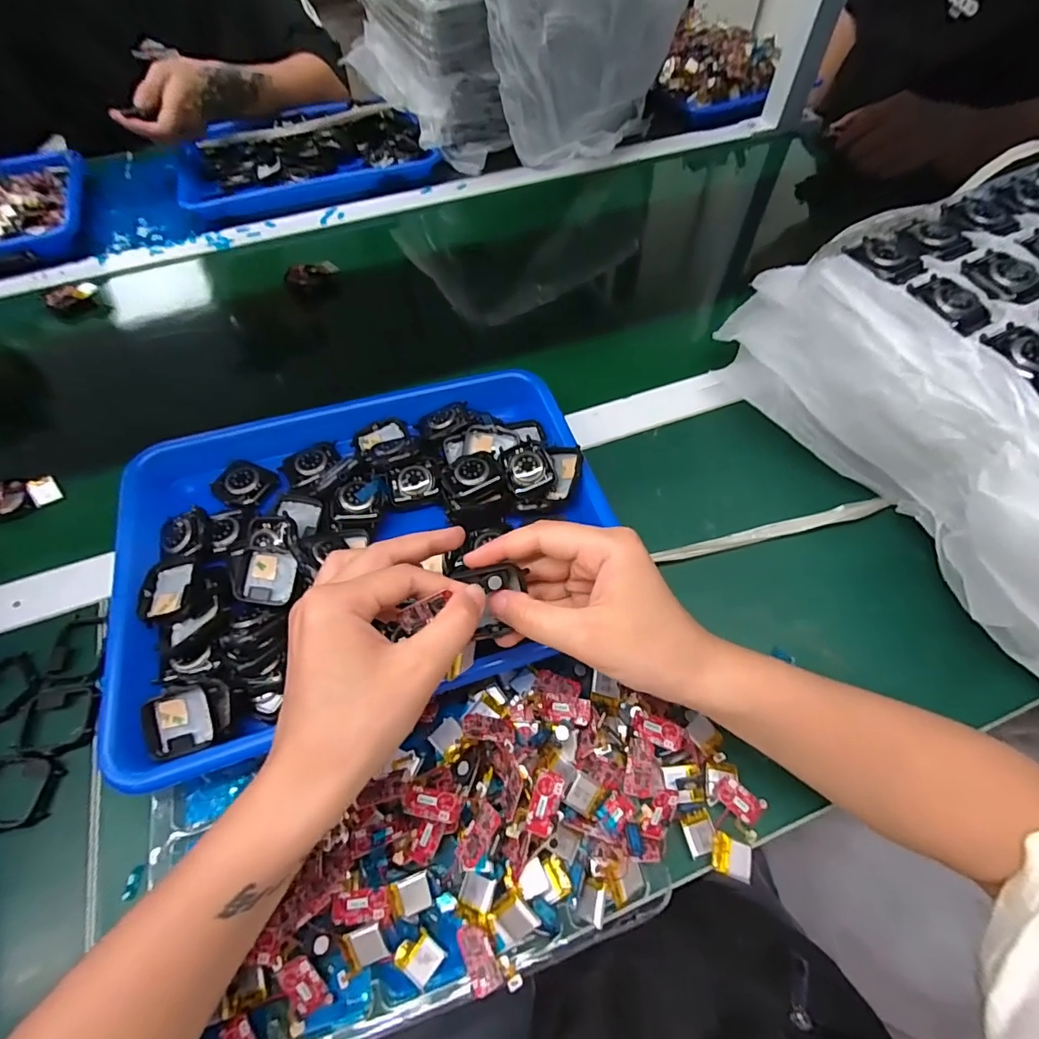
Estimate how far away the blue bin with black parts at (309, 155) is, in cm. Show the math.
Edges: (180, 205), (438, 153)
True size ≈ 35.6 cm
Size in the image = √((438 - 180)² + (205 - 153)²) = 263 px
Focal length ≈ 510 px
Depth = focal length × true size / size in the image = 510 × 35.6 / 263 = 69.0 cm
